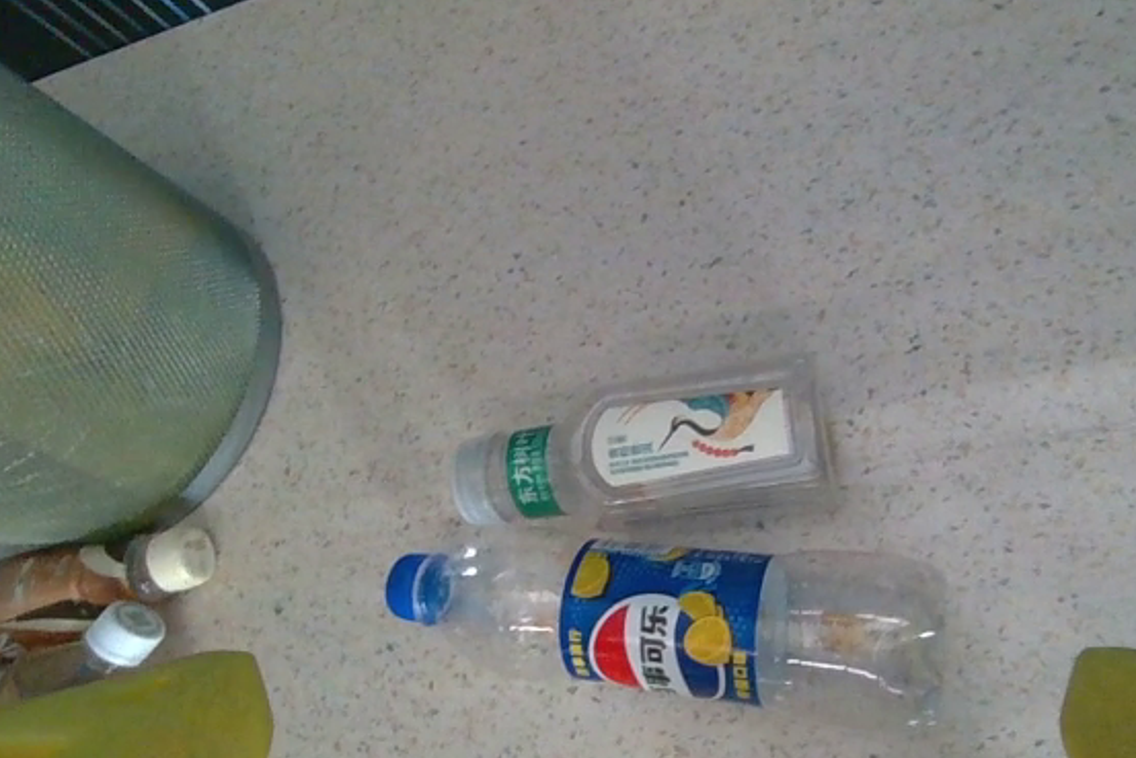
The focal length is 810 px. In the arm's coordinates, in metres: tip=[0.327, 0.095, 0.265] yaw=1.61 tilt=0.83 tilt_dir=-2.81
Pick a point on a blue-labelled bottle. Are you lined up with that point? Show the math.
Blue-labelled bottle: at (826, 635)
Where the gripper would land if lowered straight down: (848, 673)
Error right in the image: about -0.006 m
Error up in the image: about 0.014 m
Image right, in the arm's axes = (cos(yaw), sin(yaw)) = (cos(1.61), sin(1.61)) = (-0.039, 0.999)
Image up, in the arm's axes = (-sin(yaw), cos(yaw)) = (-0.999, -0.039)
Move = error right * image right + error up * image up = -0.006 * (-0.039, 0.999) + 0.014 * (-0.999, -0.039) = (-0.014, -0.007) m
New position = tip + move = (0.327, 0.095) + (-0.014, -0.007) = (0.313, 0.088) m
Distance to move = sqrt((-0.014)^2 + (-0.007)^2) = 0.016 m
Lined up (within 0.02 m)? 0.016 < 0.02, so yes
